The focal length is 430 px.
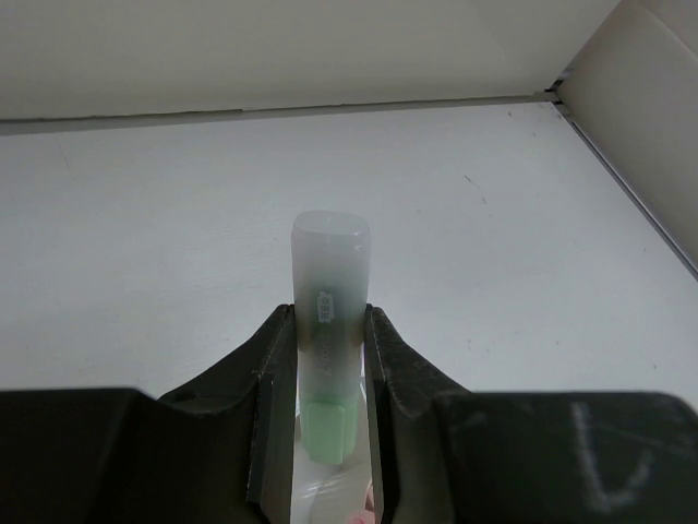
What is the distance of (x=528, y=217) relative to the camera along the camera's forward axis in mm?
501

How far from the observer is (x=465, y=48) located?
518mm

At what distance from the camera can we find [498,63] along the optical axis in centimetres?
57.3

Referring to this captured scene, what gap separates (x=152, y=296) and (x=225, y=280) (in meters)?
0.054

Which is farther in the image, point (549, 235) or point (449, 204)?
point (549, 235)

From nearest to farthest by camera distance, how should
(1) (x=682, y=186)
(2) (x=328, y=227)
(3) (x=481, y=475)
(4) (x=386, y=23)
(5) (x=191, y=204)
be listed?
(3) (x=481, y=475), (2) (x=328, y=227), (5) (x=191, y=204), (4) (x=386, y=23), (1) (x=682, y=186)

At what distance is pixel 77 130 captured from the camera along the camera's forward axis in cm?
36.4

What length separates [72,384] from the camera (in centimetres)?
26.8

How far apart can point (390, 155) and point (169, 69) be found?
235 millimetres

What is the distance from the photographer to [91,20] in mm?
319

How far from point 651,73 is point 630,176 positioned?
0.144 m

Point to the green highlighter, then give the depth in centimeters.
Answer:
(329, 284), 13.0 centimeters

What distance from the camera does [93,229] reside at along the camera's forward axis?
0.323 meters

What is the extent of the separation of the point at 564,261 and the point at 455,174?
15.9cm

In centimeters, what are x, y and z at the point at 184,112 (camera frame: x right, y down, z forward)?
(-16.7, -15.5, 42.3)

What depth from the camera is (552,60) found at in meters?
0.623

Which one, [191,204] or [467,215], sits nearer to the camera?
[191,204]

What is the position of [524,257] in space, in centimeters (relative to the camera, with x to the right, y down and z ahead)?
(18.7, -1.2, 46.4)
